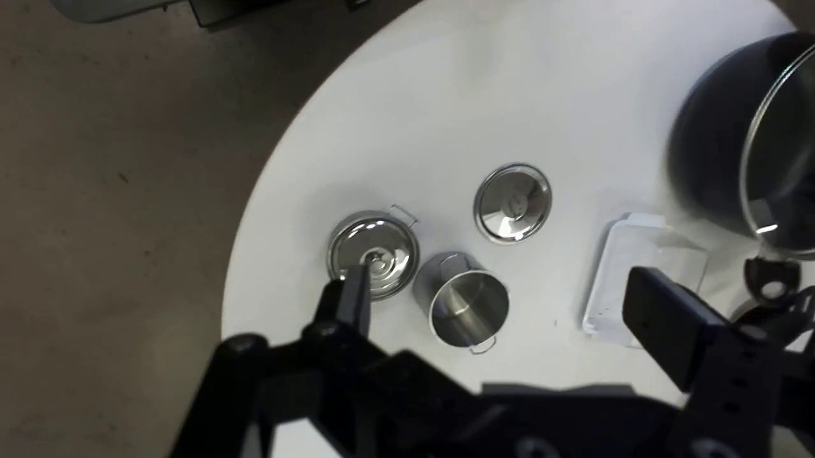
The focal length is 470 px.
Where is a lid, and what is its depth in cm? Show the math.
Location: (513, 198)
Edge pixels: (483, 233), (542, 174)
Size in the image = sqrt((542 - 483)^2 + (233 - 174)^2) = 83 px
Actual size ≈ 9.5 cm
Distance from the camera = focal length * actual size / size in the image = 470 * 9.5 / 83 = 53.8 cm
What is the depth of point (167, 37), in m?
1.068
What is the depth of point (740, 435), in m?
0.076
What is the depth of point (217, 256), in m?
1.251
